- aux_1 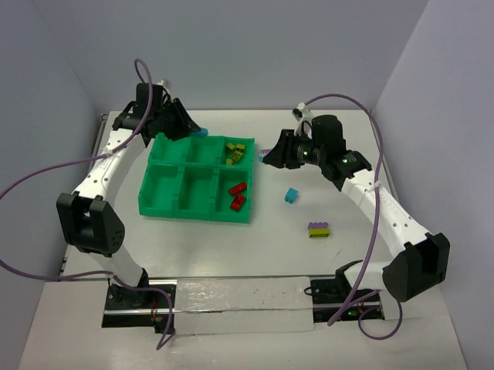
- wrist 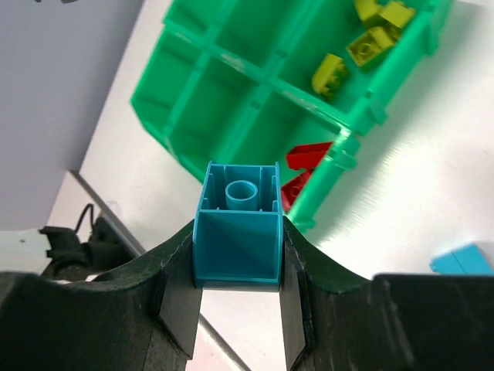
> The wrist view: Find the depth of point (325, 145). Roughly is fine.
15 inches.
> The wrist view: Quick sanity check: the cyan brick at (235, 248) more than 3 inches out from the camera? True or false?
True.
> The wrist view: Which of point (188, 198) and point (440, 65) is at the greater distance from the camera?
Point (188, 198).
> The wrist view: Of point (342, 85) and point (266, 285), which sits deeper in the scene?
Point (342, 85).
